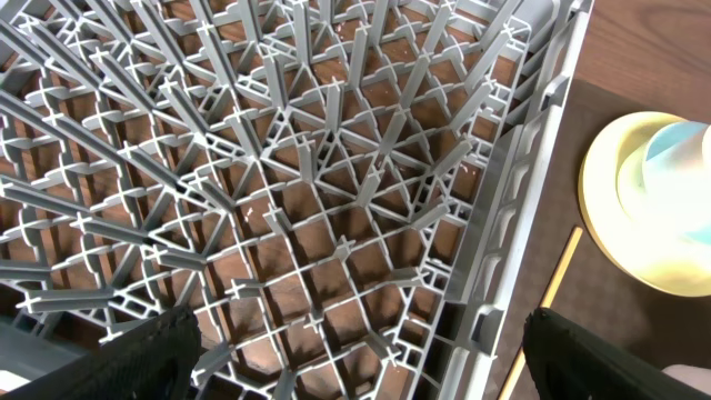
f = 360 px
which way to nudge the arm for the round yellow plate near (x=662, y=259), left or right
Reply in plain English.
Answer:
To line up with the round yellow plate near (x=662, y=259), the gripper must shift right.
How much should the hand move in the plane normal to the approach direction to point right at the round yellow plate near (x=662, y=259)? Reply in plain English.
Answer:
The sideways and vertical offset from the gripper's axis to the round yellow plate near (x=662, y=259) is 300 mm right and 135 mm down.
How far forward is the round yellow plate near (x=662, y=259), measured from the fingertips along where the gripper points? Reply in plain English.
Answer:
The axial distance from the jaws to the round yellow plate near (x=662, y=259) is 220 mm.
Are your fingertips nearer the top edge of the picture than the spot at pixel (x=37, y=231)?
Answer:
No.
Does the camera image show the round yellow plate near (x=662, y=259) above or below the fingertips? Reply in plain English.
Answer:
In the camera image, the round yellow plate near (x=662, y=259) is above the fingertips.
